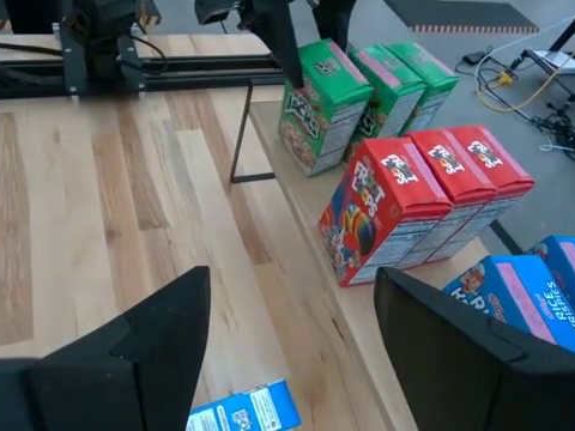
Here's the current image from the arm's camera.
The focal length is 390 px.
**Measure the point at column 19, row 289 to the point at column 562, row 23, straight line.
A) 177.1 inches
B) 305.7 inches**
A

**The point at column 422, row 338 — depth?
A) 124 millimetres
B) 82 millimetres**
B

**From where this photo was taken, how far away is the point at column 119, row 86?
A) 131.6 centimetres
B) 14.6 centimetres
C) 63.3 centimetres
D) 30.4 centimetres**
C

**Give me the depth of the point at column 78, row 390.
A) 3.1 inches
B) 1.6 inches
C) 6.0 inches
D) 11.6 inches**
B

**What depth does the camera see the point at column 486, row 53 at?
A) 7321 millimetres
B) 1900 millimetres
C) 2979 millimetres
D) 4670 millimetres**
C

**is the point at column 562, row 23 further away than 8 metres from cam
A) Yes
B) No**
B

